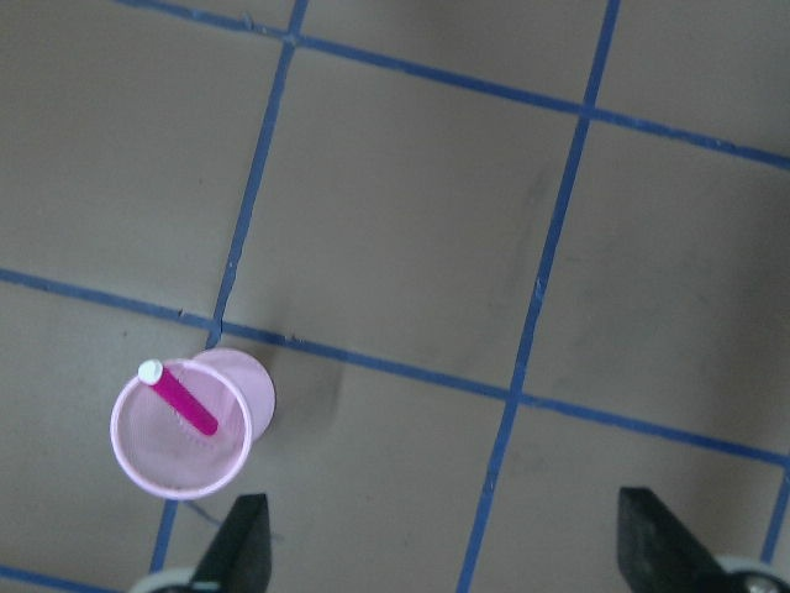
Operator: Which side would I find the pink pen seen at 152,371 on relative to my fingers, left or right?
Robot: Left.
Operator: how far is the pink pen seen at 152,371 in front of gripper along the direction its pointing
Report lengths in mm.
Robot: 184 millimeters.
